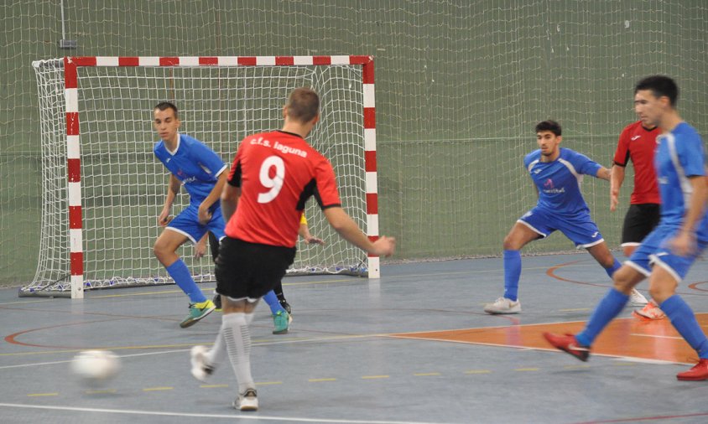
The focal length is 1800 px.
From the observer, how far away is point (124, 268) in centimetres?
2258

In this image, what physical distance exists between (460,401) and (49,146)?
492 inches

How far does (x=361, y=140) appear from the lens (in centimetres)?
2471

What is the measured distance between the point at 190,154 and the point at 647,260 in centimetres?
581

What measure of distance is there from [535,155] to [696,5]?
13.6 m

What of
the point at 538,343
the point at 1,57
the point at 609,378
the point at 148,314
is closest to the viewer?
the point at 609,378

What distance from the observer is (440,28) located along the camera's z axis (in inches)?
1024

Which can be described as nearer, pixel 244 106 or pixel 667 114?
pixel 667 114

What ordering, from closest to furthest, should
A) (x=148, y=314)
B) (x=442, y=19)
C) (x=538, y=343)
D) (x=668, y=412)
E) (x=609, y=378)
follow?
(x=668, y=412) → (x=609, y=378) → (x=538, y=343) → (x=148, y=314) → (x=442, y=19)

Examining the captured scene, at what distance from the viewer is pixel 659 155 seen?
396 inches

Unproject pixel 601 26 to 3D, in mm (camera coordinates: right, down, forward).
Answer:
(3814, -2859, 27707)

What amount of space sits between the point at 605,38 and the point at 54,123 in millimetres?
9686

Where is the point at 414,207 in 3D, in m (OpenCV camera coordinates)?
(0.87, -0.07, 25.82)

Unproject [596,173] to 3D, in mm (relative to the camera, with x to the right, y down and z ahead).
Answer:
(2081, -327, 15433)

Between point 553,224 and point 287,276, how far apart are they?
7.51 metres

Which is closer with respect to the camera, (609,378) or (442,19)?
(609,378)

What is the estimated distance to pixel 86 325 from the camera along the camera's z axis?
1581 cm

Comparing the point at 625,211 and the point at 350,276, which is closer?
the point at 350,276

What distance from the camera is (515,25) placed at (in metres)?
26.8

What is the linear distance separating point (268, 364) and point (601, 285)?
8037 mm

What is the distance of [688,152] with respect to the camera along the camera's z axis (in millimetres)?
9644

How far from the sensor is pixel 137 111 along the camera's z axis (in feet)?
74.1

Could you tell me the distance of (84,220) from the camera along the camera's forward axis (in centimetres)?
2216
